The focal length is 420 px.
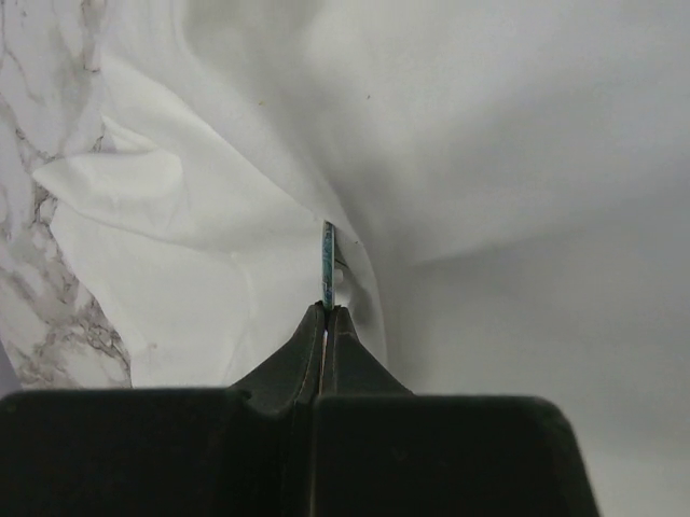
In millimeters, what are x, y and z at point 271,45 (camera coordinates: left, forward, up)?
(30, 162, 84)

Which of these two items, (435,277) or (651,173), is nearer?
(651,173)

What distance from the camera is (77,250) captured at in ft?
1.02

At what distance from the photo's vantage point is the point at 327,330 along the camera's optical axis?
0.398ft

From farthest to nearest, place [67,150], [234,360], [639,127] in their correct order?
[67,150] → [234,360] → [639,127]

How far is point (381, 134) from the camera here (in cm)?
15.6

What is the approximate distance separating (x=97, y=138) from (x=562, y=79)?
0.26 m

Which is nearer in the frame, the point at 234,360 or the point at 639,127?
the point at 639,127

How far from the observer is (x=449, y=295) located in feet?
0.53

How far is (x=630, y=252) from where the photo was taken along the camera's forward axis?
12.6 centimetres

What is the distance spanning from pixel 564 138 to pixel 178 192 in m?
0.18

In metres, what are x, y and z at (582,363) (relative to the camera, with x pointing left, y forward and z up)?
(-0.080, 0.143, -0.034)

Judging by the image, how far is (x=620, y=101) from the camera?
4.58 inches

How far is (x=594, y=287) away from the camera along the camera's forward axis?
5.27 inches

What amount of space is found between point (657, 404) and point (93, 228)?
0.32 m

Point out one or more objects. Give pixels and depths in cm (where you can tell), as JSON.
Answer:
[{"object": "white T-shirt", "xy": [518, 129], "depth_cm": 13.2}, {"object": "brooch", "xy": [329, 264]}, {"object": "marble table", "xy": [43, 270], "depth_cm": 36.5}]

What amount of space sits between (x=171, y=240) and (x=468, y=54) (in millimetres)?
180

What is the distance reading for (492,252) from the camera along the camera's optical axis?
0.486 feet
